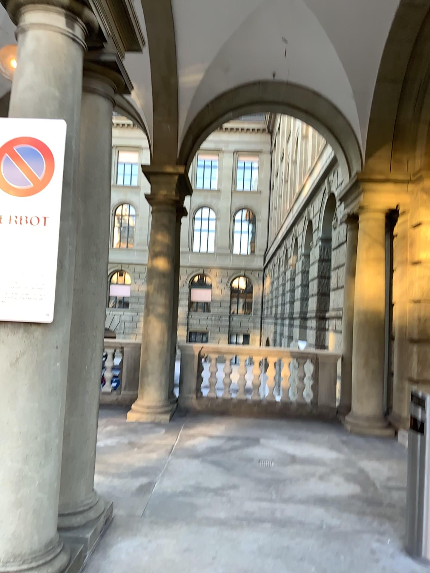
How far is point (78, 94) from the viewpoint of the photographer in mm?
2645

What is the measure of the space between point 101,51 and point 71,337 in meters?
1.79

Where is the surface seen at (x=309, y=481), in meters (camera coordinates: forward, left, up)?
(4.23, -0.84, -1.79)

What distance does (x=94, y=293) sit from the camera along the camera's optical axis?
3.09 meters

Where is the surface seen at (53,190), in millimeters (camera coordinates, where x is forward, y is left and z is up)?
(2367, 797, 448)

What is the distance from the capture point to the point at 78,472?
3.06 m

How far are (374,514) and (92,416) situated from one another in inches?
86.8

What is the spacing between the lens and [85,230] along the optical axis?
3.07 m

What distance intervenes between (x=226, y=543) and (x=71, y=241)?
208cm

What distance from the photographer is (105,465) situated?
4.39 m

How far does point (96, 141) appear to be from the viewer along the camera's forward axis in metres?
3.21

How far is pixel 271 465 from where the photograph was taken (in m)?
4.66

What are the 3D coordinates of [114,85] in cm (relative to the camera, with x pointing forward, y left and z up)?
(328, 69, 134)

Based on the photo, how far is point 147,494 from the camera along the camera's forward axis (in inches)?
147

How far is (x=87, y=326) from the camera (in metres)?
3.06

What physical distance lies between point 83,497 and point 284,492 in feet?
5.55

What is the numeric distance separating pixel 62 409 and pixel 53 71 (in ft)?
5.93

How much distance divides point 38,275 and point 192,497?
234cm
